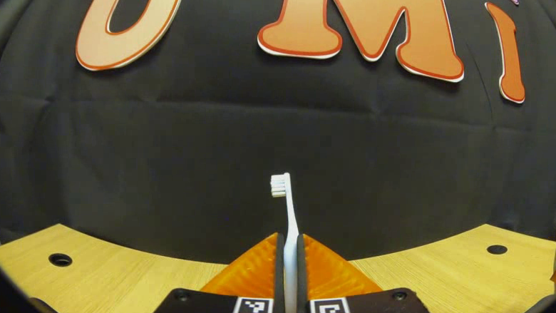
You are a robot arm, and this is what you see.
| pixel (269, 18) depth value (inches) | 11 |
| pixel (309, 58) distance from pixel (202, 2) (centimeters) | 21 |
